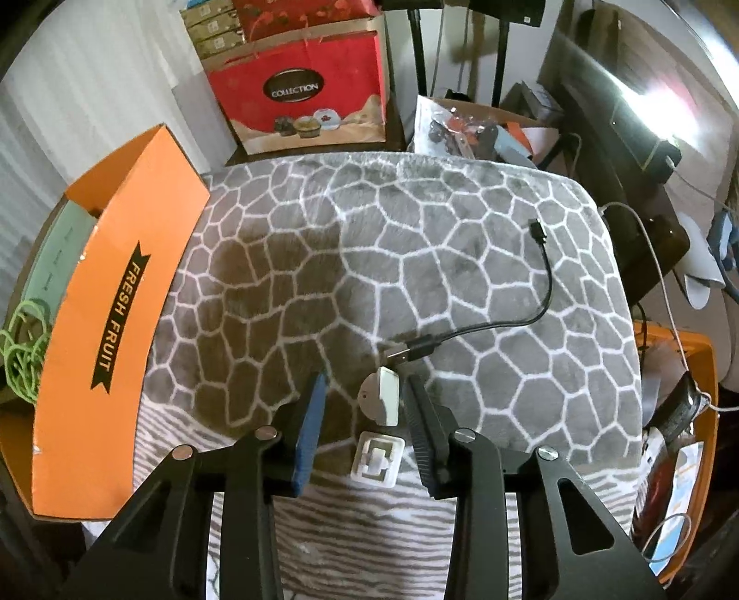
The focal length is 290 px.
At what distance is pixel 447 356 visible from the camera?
149mm

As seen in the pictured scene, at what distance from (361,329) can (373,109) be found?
1.603 ft

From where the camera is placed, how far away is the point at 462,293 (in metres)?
0.164

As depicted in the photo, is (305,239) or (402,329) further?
(305,239)

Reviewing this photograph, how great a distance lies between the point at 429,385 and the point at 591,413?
10.8cm

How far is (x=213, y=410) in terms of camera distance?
14.9 centimetres

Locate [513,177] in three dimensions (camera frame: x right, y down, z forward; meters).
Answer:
(0.130, -0.111, 0.203)

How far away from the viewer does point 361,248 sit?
0.608 feet

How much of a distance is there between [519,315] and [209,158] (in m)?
0.695

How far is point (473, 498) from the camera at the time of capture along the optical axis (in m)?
0.048

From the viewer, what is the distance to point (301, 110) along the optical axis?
0.457 m

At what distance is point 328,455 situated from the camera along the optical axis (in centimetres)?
13.3

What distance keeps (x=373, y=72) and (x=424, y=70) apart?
0.310m

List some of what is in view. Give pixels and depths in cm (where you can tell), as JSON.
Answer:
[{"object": "white charger plug", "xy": [380, 399], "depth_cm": 12.6}, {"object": "orange box", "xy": [115, 295]}, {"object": "black USB cable", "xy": [422, 348]}, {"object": "grey patterned blanket", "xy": [415, 249], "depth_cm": 18.0}]

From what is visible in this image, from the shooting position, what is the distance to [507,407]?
5.21 inches

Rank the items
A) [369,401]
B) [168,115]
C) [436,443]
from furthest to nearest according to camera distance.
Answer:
[168,115]
[369,401]
[436,443]

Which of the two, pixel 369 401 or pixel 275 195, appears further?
pixel 275 195

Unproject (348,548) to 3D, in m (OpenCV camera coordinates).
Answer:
(-0.008, 0.126, 0.108)
